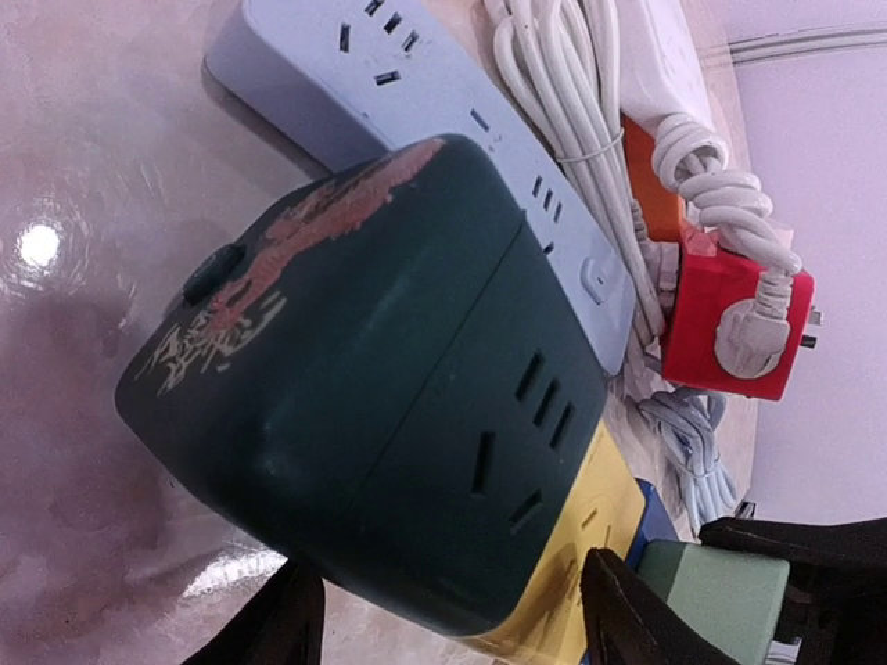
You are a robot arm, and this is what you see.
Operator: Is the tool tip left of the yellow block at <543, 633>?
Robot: Yes
